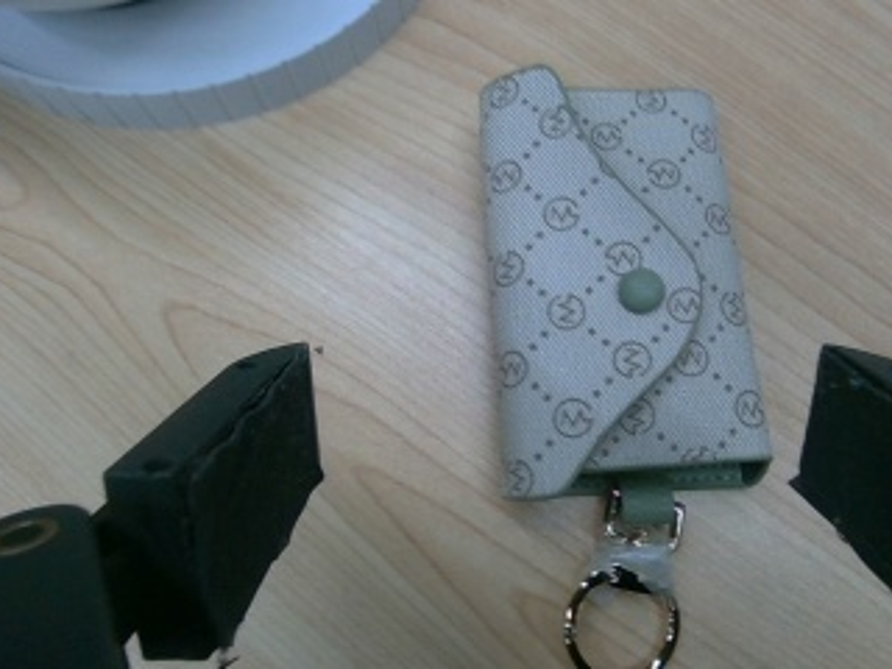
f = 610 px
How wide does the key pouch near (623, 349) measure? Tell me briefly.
Maybe 6.0 centimetres.

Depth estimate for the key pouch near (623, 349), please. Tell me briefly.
I'd say 13.3 centimetres.

